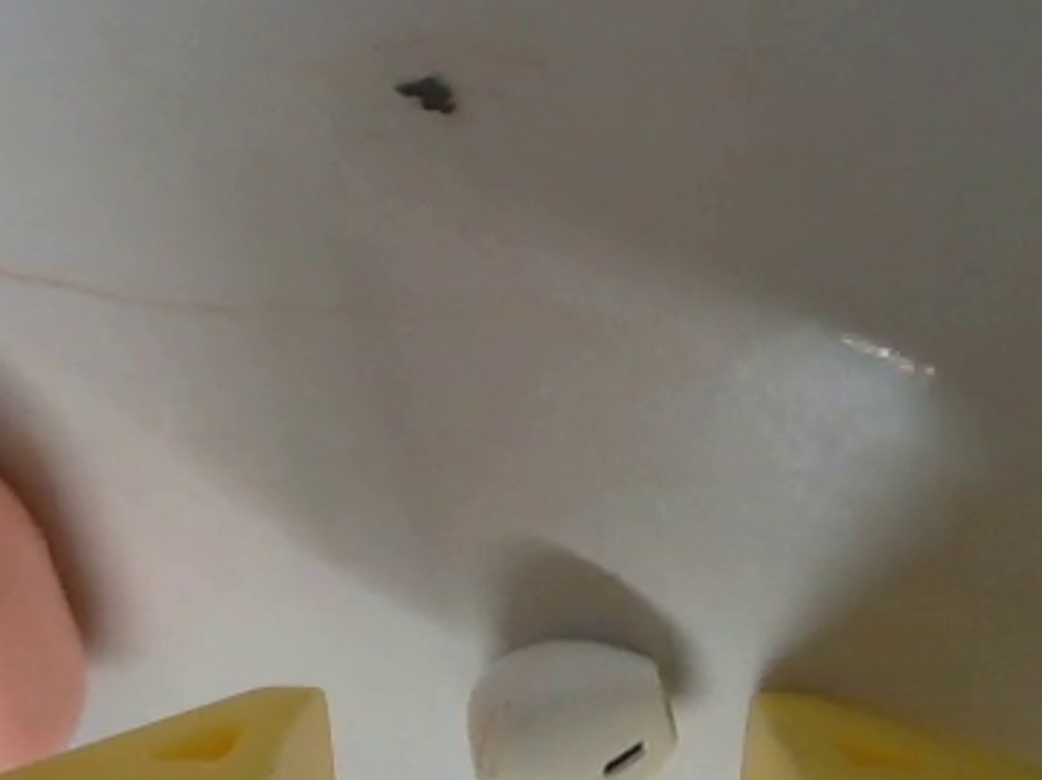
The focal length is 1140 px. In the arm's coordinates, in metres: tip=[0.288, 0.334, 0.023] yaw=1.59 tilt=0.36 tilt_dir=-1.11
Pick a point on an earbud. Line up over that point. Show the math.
Earbud: pixel (570, 717)
Where the gripper would land: (538, 742)
Gap right in the picture ≈ 0.003 m
Gap up in the picture ≈ 0.007 m
Picture right, in the arm's axes = (cos(yaw), sin(yaw)) = (cos(1.59), sin(1.59)) = (-0.019, 1.000)
Picture up, in the arm's axes = (-sin(yaw), cos(yaw)) = (-1.000, -0.019)
Move = gap right × picture right + gap up × picture up = 0.003 × (-0.019, 1.000) + 0.007 × (-1.000, -0.019) = (-0.007, 0.003) m
Goal = tip + move = (0.288, 0.334) + (-0.007, 0.003) = (0.281, 0.337) m
Length of the move = √((-0.007)² + 0.003²) = 0.008 m
Lined up before the move (within 0.02 m)? 0.008 < 0.02, so yes
